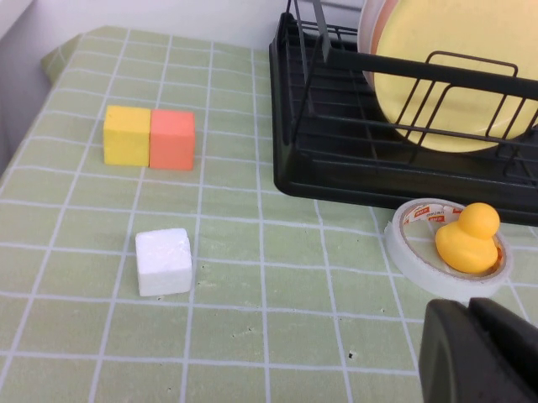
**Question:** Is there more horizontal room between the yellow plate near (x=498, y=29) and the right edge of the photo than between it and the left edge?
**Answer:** no

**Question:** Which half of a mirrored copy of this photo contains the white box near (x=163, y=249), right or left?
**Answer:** right

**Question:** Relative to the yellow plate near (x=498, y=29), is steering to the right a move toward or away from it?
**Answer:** toward

